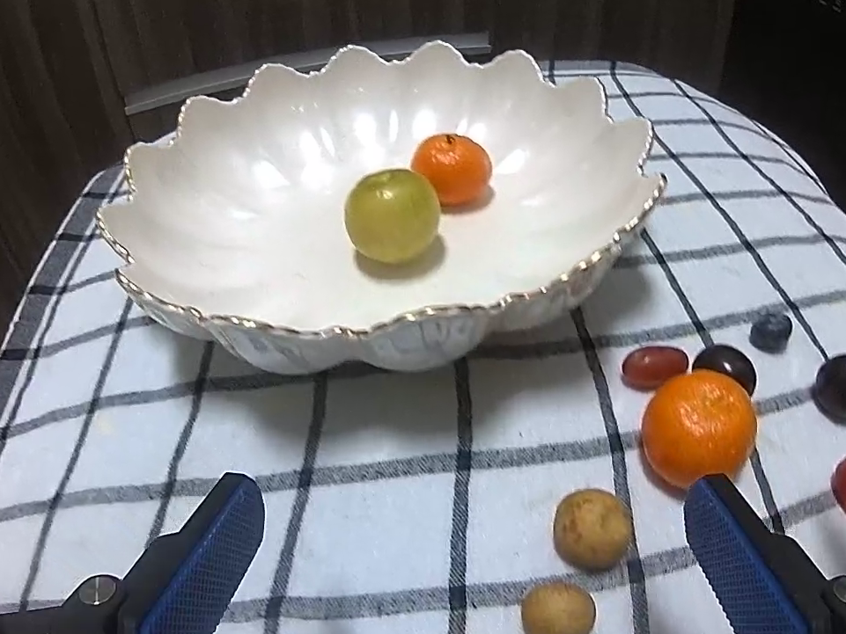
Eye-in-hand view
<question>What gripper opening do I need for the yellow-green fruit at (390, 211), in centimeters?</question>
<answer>Approx. 4.4 centimeters.</answer>
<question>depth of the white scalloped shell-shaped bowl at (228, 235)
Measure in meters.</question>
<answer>Approx. 0.285 meters.</answer>
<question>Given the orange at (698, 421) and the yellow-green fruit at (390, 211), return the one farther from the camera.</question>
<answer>The yellow-green fruit.</answer>
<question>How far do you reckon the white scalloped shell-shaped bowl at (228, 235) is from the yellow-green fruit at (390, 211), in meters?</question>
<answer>Approx. 0.112 meters.</answer>
